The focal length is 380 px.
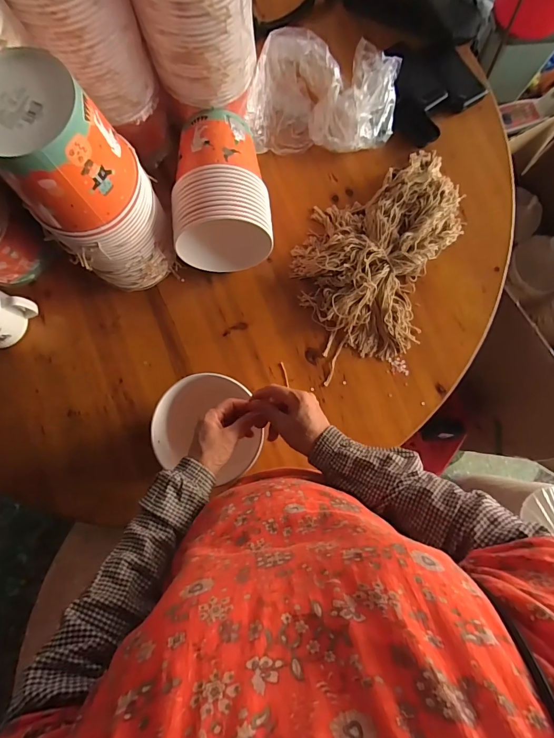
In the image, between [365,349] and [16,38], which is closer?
[16,38]

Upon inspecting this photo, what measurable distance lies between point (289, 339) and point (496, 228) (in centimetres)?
46.2

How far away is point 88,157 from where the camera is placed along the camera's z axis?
0.433 m

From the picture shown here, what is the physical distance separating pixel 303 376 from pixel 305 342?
2.49 inches

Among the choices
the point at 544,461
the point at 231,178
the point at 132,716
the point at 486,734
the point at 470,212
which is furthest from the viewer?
the point at 544,461

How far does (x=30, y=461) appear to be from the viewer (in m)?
0.680

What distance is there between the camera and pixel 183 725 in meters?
0.195

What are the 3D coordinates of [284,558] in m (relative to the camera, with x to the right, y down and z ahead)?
(0.006, 0.143, 0.285)

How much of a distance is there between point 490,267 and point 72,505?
882 mm

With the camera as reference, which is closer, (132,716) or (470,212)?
(132,716)

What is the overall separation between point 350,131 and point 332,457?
0.634m

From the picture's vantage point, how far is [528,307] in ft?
3.621

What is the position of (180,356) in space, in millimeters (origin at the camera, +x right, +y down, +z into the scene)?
(-180, -23, 704)

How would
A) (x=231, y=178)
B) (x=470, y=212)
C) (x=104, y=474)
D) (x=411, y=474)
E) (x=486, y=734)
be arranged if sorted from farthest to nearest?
(x=470, y=212) → (x=104, y=474) → (x=231, y=178) → (x=411, y=474) → (x=486, y=734)

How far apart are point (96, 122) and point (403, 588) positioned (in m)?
0.548

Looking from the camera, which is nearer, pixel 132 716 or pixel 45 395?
pixel 132 716

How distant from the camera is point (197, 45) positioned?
0.537m

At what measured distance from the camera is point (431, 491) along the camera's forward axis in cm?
40.1

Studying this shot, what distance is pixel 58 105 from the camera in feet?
1.321

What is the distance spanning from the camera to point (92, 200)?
18.82 inches

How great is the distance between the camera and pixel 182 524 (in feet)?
1.386

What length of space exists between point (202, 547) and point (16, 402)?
1.803ft

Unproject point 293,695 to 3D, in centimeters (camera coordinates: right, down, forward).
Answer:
(0.9, 17.7, 20.5)
